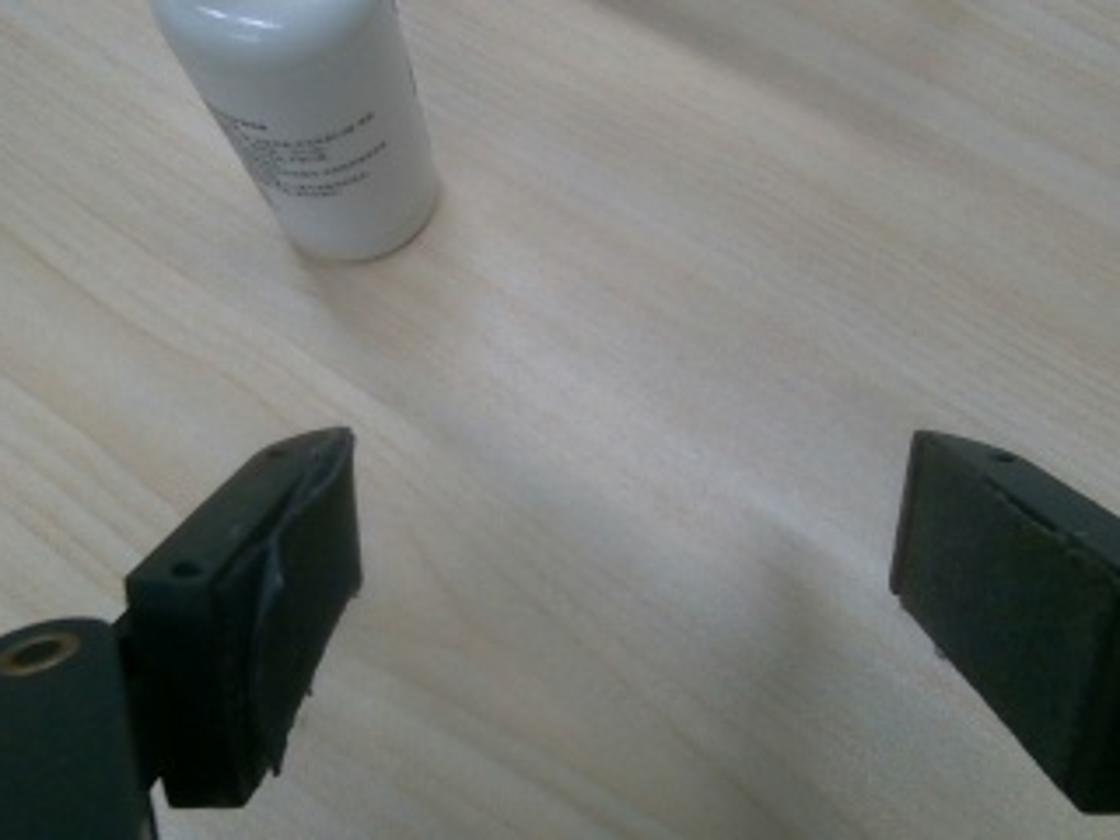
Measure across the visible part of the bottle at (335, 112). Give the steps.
Real span ~ 2.7 cm
Edges: (229, 138), (416, 93)
Span in pixels = sqrt((416 - 229)**2 + (138 - 93)**2) = 192 px
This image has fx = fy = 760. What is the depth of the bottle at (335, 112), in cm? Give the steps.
Distance = focal length * real span / span in pixels = 760 * 2.7 / 192 = 10.7 cm
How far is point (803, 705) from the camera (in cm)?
11.5
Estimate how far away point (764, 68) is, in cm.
15.0
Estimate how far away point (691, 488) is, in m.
0.126
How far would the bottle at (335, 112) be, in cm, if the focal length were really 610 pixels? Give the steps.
Distance = focal length * real span / span in pixels = 610 * 2.7 / 192 = 8.6 cm
